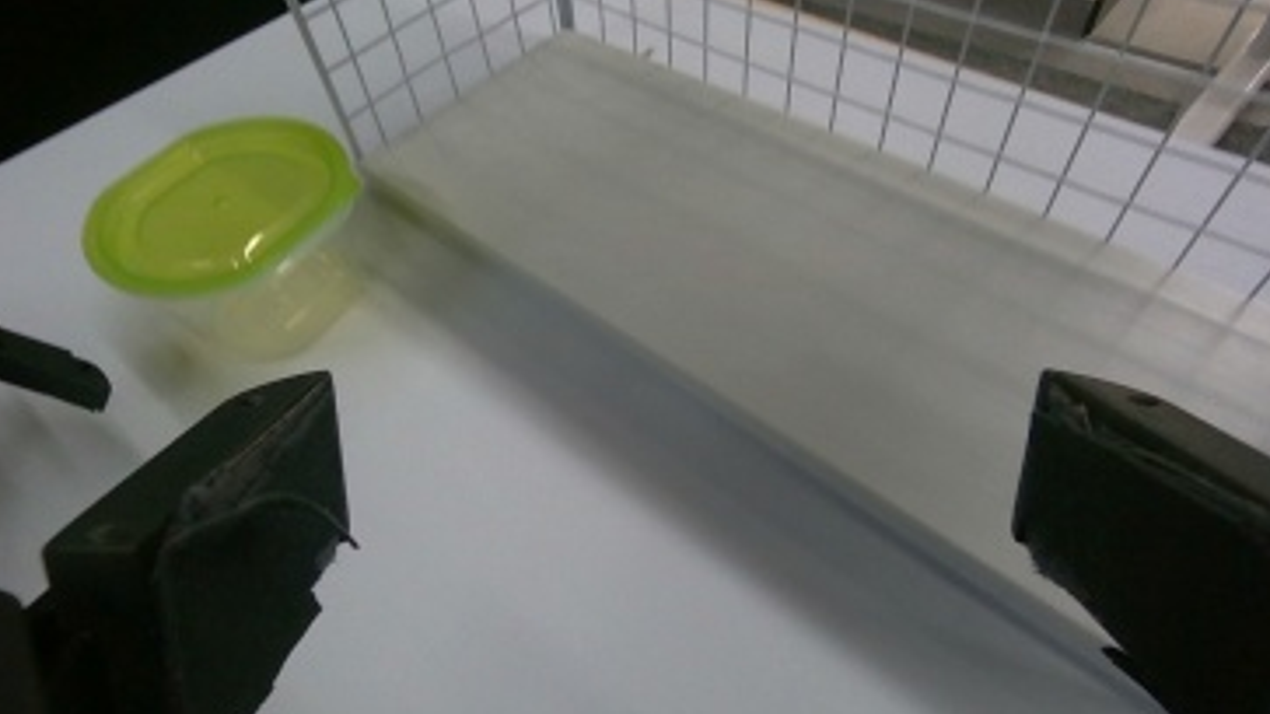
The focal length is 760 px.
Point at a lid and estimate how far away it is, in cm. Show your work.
Location: (222, 204)
Opposite edges: (109, 279), (328, 133)
Size in pixels = sqrt((328 - 109)**2 + (279 - 133)**2) = 263 px
Actual size ~ 10.1 cm
Depth = focal length * actual size / size in pixels = 760 * 10.1 / 263 = 29.2 cm
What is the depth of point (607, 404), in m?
0.296
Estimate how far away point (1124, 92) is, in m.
1.368
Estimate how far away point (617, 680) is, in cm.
23.4
